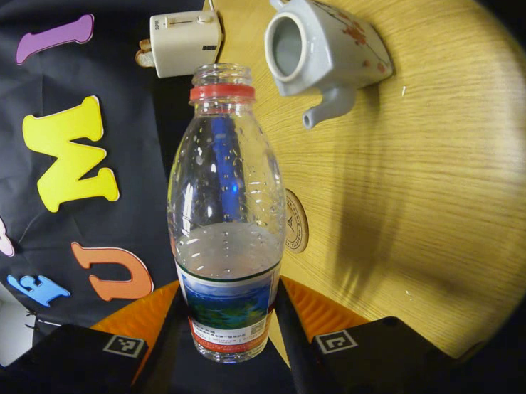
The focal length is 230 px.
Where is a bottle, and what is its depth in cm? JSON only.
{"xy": [225, 187], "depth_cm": 8.4}
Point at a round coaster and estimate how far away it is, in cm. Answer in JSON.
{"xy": [298, 226], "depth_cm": 32.4}
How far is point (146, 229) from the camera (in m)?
0.62
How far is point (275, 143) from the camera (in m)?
0.34
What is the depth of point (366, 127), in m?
0.17
